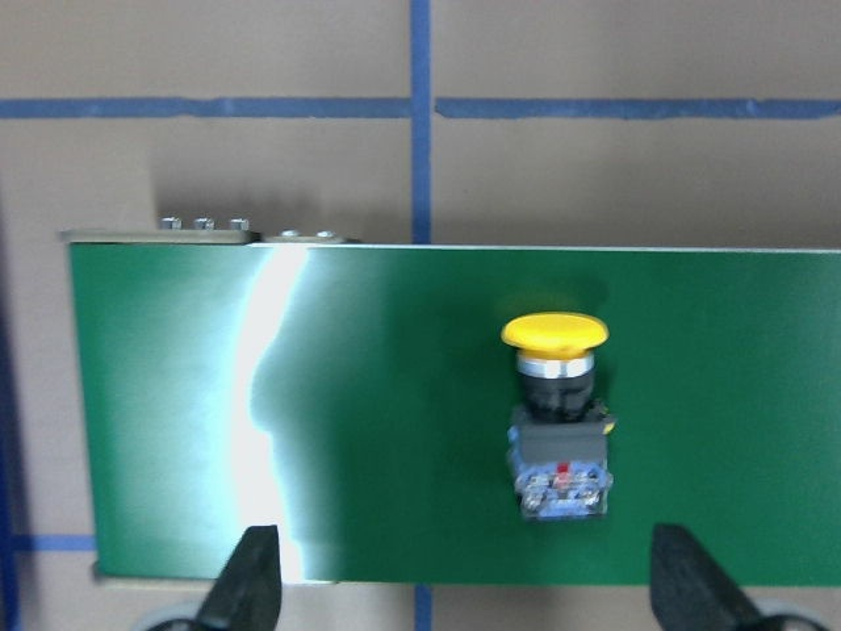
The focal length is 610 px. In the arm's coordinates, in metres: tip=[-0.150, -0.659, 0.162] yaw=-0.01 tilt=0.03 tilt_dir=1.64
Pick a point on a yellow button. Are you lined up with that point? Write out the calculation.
Yellow button: pixel (559, 334)
Going straight down, the gripper lands at: (455, 430)
Offset right in the image ≈ 0.042 m
Offset up in the image ≈ 0.043 m
Image right, in the arm's axes = (cos(yaw), sin(yaw)) = (cos(-0.01), sin(-0.01)) = (1.000, -0.010)
Image up, in the arm's axes = (-sin(yaw), cos(yaw)) = (0.010, 1.000)
Move = offset right * image right + offset up * image up = 0.042 * (1.000, -0.010) + 0.043 * (0.010, 1.000) = (0.042, 0.043) m
Target = tip + move = (-0.150, -0.659) + (0.042, 0.043) = (-0.108, -0.616) m
Length of the move = sqrt(0.042^2 + 0.043^2) = 0.060 m
Lined up (within 0.02 m)? 0.060 >= 0.02, so no
